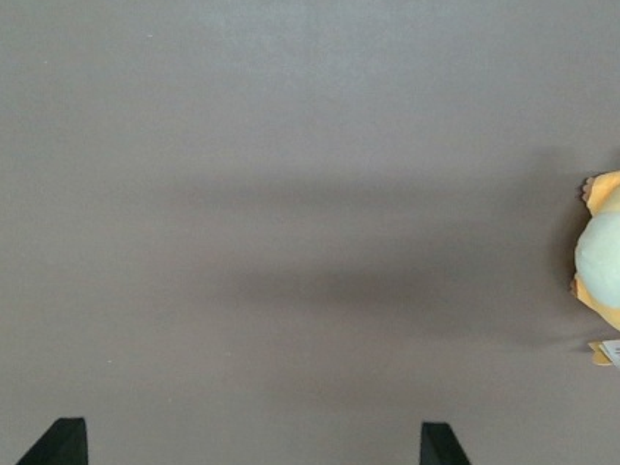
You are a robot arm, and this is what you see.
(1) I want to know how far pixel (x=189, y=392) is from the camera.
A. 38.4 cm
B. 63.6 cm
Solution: B
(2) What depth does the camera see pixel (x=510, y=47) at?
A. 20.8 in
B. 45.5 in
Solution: A
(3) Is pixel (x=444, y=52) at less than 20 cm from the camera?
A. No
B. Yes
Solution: A
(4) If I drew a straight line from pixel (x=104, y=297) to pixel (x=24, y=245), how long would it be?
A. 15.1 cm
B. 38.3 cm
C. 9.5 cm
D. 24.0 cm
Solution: C
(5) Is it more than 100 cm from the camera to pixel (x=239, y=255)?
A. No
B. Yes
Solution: A
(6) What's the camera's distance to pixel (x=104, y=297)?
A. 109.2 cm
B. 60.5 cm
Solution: B
